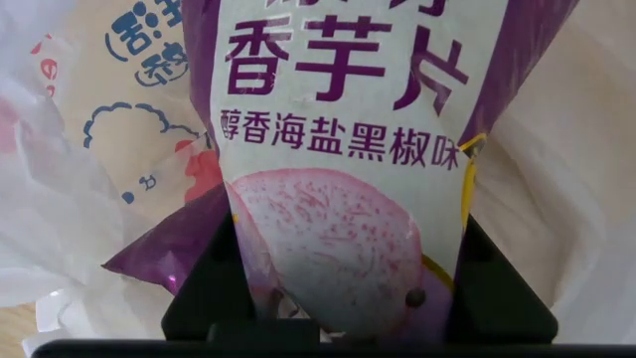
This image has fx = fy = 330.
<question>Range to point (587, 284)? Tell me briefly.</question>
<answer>Roughly 142 millimeters.</answer>
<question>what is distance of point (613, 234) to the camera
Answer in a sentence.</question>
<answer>Its depth is about 144 millimeters.</answer>
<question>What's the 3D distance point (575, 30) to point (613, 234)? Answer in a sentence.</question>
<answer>It's about 90 millimeters.</answer>
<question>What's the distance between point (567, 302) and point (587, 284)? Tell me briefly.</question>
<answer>12 millimeters</answer>
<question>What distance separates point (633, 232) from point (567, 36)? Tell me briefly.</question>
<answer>92 millimeters</answer>
